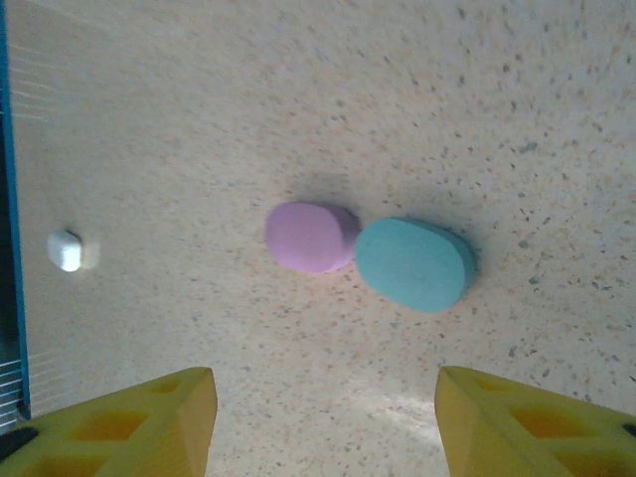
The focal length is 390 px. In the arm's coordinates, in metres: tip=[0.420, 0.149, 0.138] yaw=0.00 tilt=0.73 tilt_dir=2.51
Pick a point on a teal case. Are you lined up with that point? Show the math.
Teal case: at (412, 263)
Where the gripper would land, going straight down: (473, 298)
Offset right in the picture: about -0.022 m
Offset up in the picture: about 0.019 m
Picture right, in the arm's axes = (cos(yaw), sin(yaw)) = (cos(0.00), sin(0.00)) = (1.000, 0.000)
Picture up, in the arm's axes = (-sin(yaw), cos(yaw)) = (0.000, 1.000)
Move = offset right * picture right + offset up * picture up = -0.022 * (1.000, 0.000) + 0.019 * (0.000, 1.000) = (-0.022, 0.019) m
New position = tip + move = (0.420, 0.149) + (-0.022, 0.019) = (0.398, 0.168) m
Length of the move = sqrt((-0.022)^2 + 0.019^2) = 0.029 m
Lined up (within 0.02 m)? 0.029 >= 0.02, so no
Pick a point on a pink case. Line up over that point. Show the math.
Pink case: at (309, 237)
Where the gripper would land, going straight down: (473, 298)
Offset right in the picture: about -0.084 m
Offset up in the picture: about 0.031 m
Picture right, in the arm's axes = (cos(yaw), sin(yaw)) = (cos(0.00), sin(0.00)) = (1.000, 0.000)
Picture up, in the arm's axes = (-sin(yaw), cos(yaw)) = (0.000, 1.000)
Move = offset right * picture right + offset up * picture up = -0.084 * (1.000, 0.000) + 0.031 * (0.000, 1.000) = (-0.084, 0.031) m
New position = tip + move = (0.420, 0.149) + (-0.084, 0.031) = (0.336, 0.180) m
Length of the move = sqrt((-0.084)^2 + 0.031^2) = 0.090 m
Lined up already (within 0.02 m)? 0.090 >= 0.02, so no
